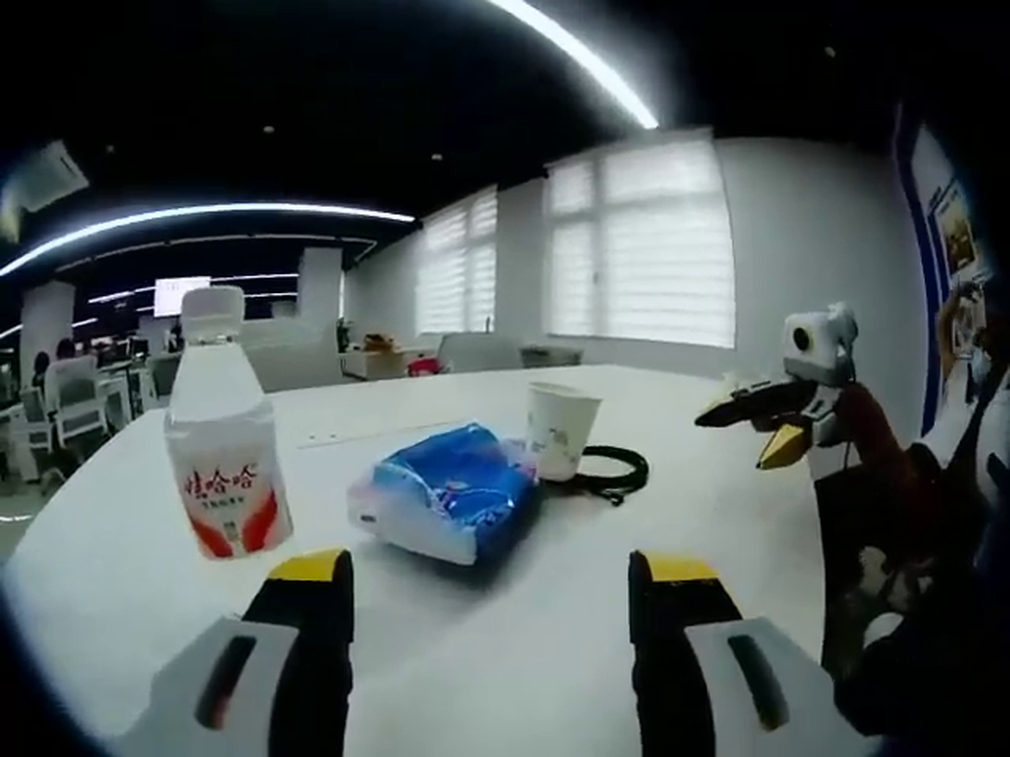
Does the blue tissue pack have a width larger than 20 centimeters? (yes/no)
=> No
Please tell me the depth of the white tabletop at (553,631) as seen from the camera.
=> 15.3 centimeters
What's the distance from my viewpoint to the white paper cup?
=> 29.5 centimeters
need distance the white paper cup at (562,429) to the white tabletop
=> 17.7 centimeters
